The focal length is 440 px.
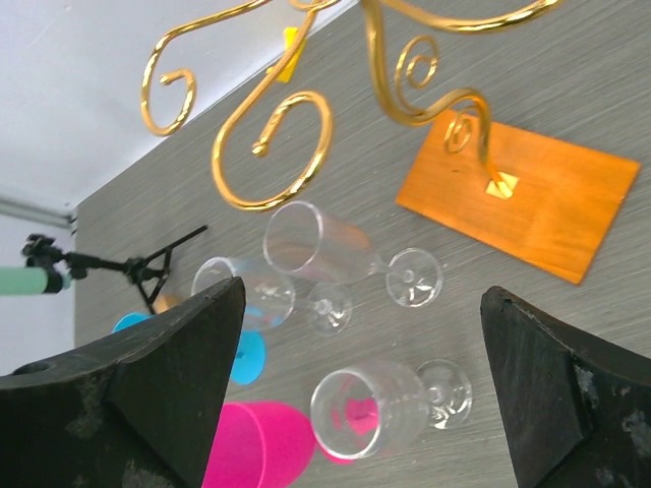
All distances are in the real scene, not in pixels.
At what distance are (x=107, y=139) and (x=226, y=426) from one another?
25.28 inches

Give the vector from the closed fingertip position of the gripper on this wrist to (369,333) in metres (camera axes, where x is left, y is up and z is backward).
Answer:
(-0.040, -0.086, -0.352)

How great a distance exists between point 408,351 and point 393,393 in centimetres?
17.2

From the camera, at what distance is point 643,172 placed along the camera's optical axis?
37.0cm

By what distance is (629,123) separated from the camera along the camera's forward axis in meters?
0.39

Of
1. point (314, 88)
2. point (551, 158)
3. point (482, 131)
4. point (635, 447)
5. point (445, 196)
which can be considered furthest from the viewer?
point (314, 88)

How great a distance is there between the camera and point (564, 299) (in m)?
0.39

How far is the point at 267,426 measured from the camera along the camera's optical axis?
1.182 feet

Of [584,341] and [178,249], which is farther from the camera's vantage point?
[178,249]

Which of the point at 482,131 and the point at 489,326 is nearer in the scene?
the point at 489,326

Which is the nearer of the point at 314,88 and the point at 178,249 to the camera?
the point at 314,88

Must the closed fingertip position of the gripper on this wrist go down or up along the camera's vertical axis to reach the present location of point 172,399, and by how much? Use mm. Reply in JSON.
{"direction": "down", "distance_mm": 18}

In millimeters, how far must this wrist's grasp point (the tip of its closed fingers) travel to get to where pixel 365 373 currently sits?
165

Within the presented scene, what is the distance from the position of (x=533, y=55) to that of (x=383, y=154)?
19.9cm

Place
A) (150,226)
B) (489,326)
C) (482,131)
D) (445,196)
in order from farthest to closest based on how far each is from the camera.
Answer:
(150,226), (445,196), (482,131), (489,326)

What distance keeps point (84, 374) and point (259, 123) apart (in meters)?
0.65

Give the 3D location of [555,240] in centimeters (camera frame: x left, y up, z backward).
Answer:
(-21.1, 0.3, -38.3)

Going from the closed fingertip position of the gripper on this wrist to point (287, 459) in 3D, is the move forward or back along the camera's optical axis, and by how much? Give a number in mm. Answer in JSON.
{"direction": "forward", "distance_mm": 218}

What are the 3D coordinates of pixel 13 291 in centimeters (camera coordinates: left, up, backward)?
(34.3, -5.2, -51.9)

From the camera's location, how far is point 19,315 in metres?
0.89

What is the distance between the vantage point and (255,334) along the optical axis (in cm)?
59.6

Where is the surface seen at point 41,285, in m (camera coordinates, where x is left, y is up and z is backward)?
(0.327, -0.048, -0.540)

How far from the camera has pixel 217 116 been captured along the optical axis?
0.76 meters

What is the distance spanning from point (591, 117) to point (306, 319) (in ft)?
1.28

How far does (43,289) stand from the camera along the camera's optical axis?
54.5 centimetres

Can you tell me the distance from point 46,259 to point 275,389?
0.32 metres

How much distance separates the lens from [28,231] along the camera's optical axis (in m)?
0.97
